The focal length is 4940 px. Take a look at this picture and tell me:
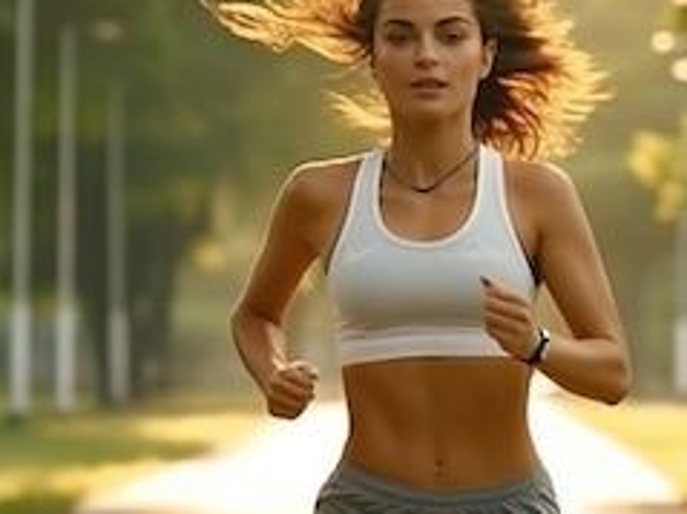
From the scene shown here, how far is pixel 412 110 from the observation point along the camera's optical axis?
8069mm

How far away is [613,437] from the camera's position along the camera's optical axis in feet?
196

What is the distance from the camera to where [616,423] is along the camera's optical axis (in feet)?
232

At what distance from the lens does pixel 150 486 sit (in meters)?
39.7

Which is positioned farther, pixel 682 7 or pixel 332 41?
pixel 682 7

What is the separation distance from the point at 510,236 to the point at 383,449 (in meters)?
0.40

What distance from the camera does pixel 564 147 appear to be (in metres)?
8.56

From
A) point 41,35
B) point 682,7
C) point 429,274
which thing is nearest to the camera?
point 429,274

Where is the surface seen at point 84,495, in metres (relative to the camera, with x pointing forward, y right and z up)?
(37.14, -1.94, -1.79)

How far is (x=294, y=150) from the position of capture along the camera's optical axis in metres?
78.5

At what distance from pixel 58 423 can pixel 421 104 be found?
6285 cm

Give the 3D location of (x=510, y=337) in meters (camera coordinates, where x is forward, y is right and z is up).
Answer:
(7.66, 0.26, -0.12)

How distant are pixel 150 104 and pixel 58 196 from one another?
13.0ft

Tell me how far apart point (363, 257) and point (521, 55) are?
533 millimetres

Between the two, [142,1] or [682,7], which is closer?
[682,7]

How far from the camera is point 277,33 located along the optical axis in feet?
28.2

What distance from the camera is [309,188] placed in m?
8.17

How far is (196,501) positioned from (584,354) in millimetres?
28471

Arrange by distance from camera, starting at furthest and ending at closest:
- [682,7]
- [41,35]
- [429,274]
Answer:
[41,35] → [682,7] → [429,274]

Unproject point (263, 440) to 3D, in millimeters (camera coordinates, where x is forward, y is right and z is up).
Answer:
(57781, -940, -2150)

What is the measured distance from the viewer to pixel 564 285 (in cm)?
803

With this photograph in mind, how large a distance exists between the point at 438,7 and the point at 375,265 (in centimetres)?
46

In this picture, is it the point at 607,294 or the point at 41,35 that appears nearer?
the point at 607,294
